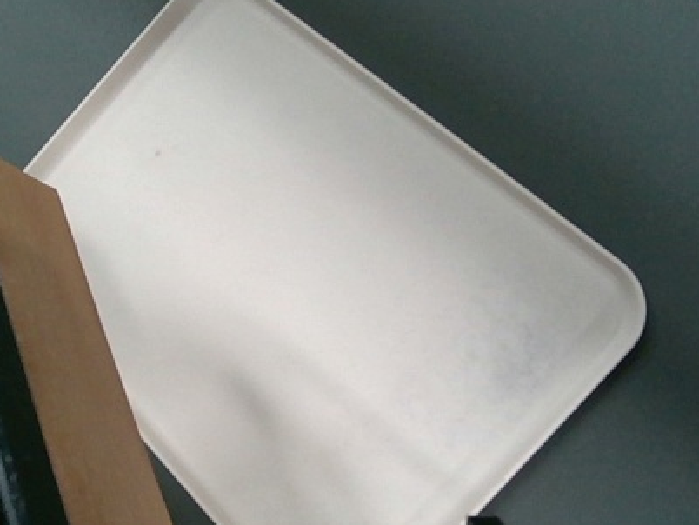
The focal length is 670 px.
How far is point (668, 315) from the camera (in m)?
0.36
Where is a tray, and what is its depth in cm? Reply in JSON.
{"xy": [353, 322], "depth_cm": 40.8}
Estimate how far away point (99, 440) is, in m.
0.21
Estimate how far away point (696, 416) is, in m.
0.35
